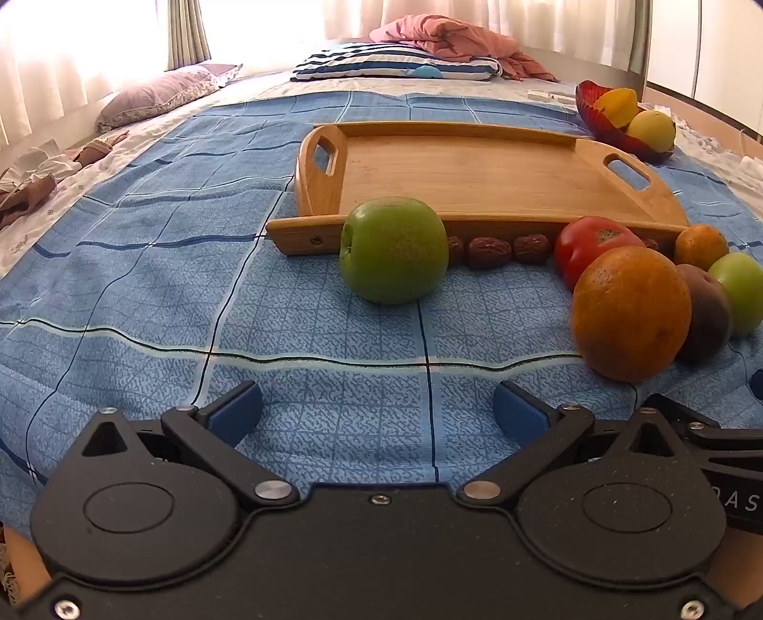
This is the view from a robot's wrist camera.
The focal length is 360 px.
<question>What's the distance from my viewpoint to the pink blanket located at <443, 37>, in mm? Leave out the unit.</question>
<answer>925</answer>
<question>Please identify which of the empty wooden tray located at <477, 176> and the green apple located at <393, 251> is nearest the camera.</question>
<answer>green apple</answer>
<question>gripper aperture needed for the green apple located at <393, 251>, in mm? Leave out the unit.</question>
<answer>55</answer>
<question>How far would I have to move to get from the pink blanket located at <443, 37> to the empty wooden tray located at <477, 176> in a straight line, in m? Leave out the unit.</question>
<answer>0.976</answer>
